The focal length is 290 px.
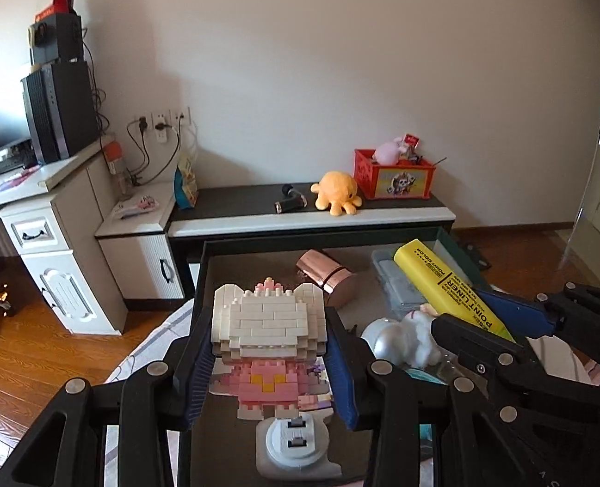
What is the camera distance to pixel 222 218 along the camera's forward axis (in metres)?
1.033

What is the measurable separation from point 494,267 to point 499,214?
1.593ft

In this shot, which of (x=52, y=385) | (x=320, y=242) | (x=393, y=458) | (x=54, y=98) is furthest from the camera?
(x=52, y=385)

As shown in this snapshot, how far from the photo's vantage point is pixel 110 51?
79.4 centimetres

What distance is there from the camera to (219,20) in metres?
0.849

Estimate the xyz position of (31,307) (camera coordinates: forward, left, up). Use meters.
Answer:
(1.006, 1.452, -0.365)

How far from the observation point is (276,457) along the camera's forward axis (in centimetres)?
13.1

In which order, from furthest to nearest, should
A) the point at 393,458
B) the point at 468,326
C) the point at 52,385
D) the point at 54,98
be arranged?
the point at 52,385 > the point at 54,98 > the point at 468,326 > the point at 393,458

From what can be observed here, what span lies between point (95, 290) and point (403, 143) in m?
1.441

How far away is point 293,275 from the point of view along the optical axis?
0.314m

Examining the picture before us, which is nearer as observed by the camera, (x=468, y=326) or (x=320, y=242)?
(x=468, y=326)

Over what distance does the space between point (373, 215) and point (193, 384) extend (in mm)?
1078

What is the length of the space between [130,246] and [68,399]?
40.72 inches

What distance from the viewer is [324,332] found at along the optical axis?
0.319 feet

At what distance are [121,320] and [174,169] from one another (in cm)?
71.6

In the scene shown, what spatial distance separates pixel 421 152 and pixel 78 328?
1.861 meters

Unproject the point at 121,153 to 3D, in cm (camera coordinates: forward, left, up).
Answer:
(99.0, 74.5, 38.7)

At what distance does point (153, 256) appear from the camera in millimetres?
961

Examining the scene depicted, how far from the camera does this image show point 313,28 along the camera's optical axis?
3.078ft

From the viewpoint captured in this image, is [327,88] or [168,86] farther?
[327,88]

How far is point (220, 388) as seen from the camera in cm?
9.4

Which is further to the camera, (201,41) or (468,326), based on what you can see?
(201,41)

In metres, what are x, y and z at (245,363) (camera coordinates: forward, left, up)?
(0.088, 0.017, -0.040)
